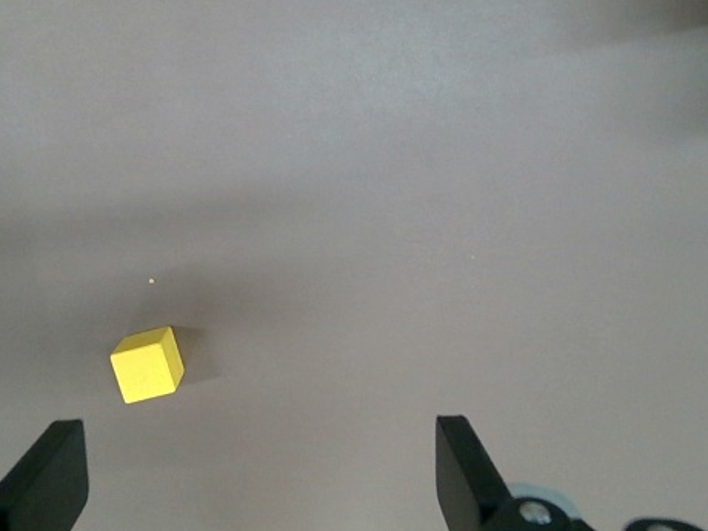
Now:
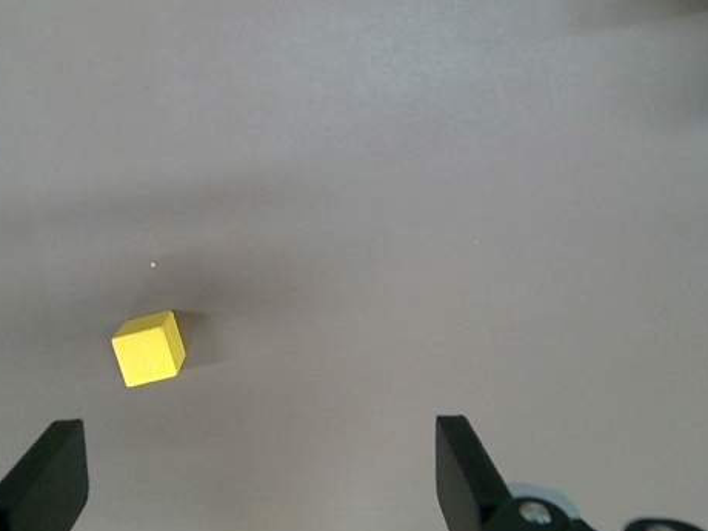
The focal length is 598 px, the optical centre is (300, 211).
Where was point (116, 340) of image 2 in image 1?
[114, 357]
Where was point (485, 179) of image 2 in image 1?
[481, 194]
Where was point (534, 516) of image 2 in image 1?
on the gripper
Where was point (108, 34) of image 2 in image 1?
[107, 53]
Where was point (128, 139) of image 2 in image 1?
[127, 156]
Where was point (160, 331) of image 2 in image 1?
[159, 347]
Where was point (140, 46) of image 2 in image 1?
[139, 65]
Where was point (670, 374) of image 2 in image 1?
[667, 388]
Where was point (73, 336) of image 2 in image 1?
[71, 352]
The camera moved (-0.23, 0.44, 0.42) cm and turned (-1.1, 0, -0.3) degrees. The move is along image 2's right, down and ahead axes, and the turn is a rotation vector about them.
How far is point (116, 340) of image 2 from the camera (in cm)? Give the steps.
Match in image 1: (114, 357)
Lens distortion: small
Without the rotation = (114, 357) rotated by (1.1, 0, 0.3) degrees = (114, 344)
Disparity in y = 344 - 340 = 4 px, too small to triangulate
Depth ≈ 53.0 cm
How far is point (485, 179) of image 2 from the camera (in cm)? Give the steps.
Match in image 1: (481, 194)
Lens distortion: small
Without the rotation = (481, 194) rotated by (1.1, 0, 0.3) degrees = (481, 183)
Disparity in x = 481 - 485 = -4 px, too small to triangulate
Depth ≈ 55.5 cm
